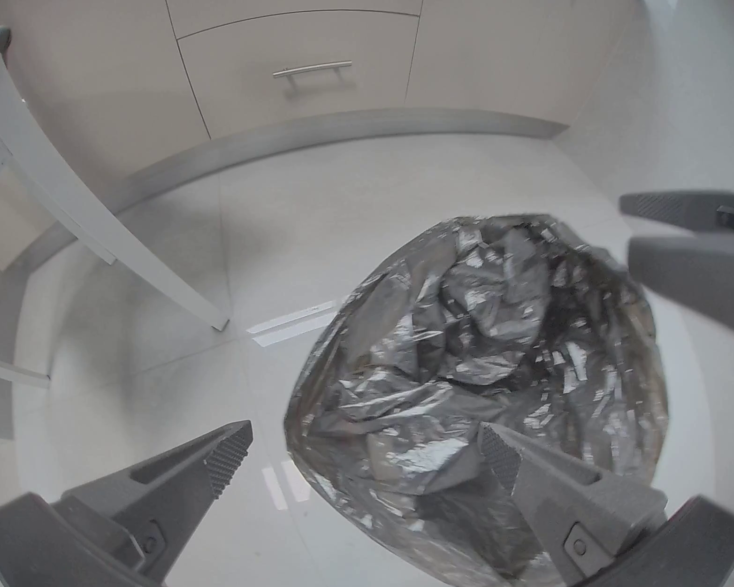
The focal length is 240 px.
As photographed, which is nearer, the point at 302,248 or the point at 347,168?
the point at 302,248

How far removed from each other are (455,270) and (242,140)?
0.620 meters

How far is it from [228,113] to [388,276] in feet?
1.715

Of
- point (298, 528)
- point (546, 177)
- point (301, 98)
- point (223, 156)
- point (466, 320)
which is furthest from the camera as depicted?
point (546, 177)

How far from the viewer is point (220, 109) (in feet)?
1.205

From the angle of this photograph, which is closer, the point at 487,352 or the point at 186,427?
the point at 487,352

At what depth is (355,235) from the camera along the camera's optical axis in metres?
0.459

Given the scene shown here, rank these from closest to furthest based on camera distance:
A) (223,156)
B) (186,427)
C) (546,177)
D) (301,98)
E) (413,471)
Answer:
1. (413,471)
2. (186,427)
3. (301,98)
4. (223,156)
5. (546,177)

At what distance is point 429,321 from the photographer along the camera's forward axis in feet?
0.371

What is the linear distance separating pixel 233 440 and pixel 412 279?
109 mm

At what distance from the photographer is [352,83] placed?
429 millimetres

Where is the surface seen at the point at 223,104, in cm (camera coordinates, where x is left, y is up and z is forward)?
(27.7, 37.7, 36.2)

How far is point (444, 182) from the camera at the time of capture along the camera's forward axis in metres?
0.559

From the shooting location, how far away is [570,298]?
0.159 metres

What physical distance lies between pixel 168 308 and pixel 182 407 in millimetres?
184

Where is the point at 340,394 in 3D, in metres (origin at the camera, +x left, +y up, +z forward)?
(0.012, -0.046, 0.104)

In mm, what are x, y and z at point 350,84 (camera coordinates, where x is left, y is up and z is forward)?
(32, 450, 430)

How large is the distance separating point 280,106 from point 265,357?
497mm

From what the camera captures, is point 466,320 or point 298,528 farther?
point 298,528

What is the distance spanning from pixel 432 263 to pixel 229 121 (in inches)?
21.19

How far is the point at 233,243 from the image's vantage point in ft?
1.421

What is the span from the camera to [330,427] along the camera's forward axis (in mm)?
107

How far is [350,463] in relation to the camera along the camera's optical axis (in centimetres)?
9.6
